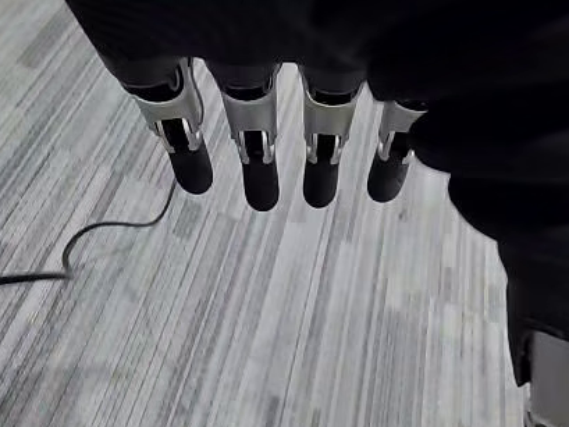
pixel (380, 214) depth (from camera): 32.3 inches
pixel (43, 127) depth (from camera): 28.4 inches
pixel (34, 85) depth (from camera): 29.9 inches
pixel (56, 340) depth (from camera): 22.6 inches
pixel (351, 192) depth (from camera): 32.7 inches
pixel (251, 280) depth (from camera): 26.8 inches
